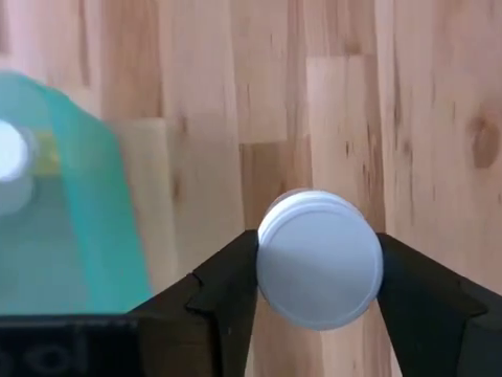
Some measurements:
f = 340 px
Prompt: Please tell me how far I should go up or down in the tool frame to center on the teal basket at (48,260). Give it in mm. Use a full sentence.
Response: The up/down offset of the teal basket at (48,260) from the tool axis, in gripper coordinates, is 58 mm down.

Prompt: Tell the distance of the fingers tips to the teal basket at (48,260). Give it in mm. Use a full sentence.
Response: Distance from the claw tips to the teal basket is estimated at 194 mm.

